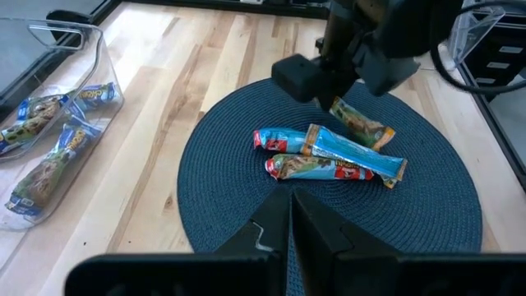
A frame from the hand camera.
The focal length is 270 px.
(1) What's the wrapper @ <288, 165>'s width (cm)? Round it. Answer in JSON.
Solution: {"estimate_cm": 3}
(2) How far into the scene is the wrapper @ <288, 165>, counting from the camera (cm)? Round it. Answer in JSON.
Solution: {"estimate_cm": 33}
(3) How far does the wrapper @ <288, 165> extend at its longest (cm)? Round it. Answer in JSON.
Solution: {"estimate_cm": 12}
